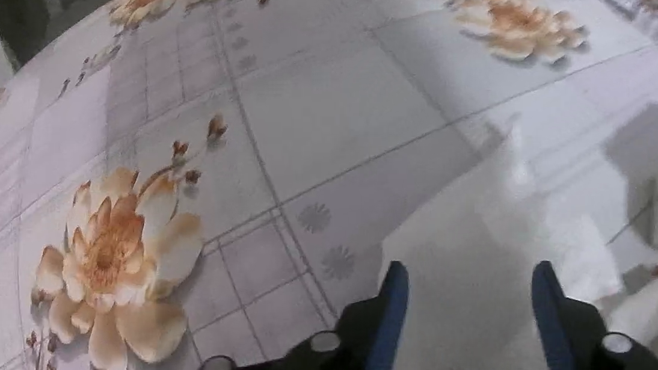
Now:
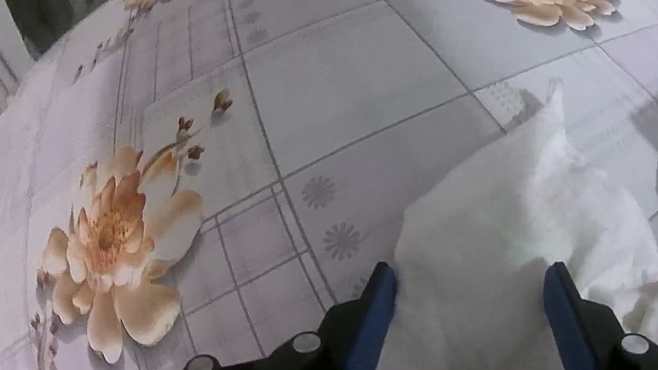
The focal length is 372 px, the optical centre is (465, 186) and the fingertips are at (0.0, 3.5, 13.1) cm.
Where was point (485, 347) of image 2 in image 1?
[468, 356]
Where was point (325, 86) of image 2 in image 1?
[315, 115]
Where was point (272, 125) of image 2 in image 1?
[267, 152]
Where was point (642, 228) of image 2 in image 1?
[601, 247]
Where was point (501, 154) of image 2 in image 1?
[479, 180]
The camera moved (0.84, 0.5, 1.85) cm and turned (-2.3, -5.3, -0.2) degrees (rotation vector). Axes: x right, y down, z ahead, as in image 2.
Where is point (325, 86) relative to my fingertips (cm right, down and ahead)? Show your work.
Same point in image 1: (315, 115)
Lens distortion: significant, but it mostly cancels in the depth
With the camera's turn undone = (315, 115) rotated by (2.3, 5.3, 0.2) degrees = (353, 101)
Parallax in x = 353 - 325 = 28 px
Pixels from centre = 353 - 465 = -112 px
Depth = (focal length × move right - pixels from centre × move ahead) / parallax = (372 × 0.84 - (-112) × 1.85) / 28 = (312.48 - (-207.2)) / 28 = 519.68 / 28 = 18.6 cm
Right of the camera ≈ -7.5 cm
Down from the camera ≈ -5.4 cm
From the fingertips = (right, down, depth) - fingertips = (-7.5, -5.4, 18.6) - (0.0, 3.5, 13.1) = (-7.5, -8.9, 5.5) cm
Between the fingers? no
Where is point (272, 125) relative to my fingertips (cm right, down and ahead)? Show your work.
Same point in image 1: (267, 152)
Lens distortion: significant, but it mostly cancels in the depth
With the camera's turn undone = (267, 152) rotated by (2.3, 5.3, 0.2) degrees = (309, 138)
Parallax in x = 309 - 272 = 37 px
Pixels from centre = 309 - 465 = -156 px
Depth = (focal length × move right - pixels from centre × move ahead) / parallax = (372 × 0.84 - (-156) × 1.85) / 37 = (312.48 - (-288.6)) / 37 = 601.08 / 37 = 16.2 cm
Right of the camera ≈ -9.4 cm
Down from the camera ≈ -3.0 cm
From the fingertips = (right, down, depth) - fingertips = (-9.4, -3.0, 16.2) - (0.0, 3.5, 13.1) = (-9.4, -6.5, 3.1) cm
Between the fingers? no
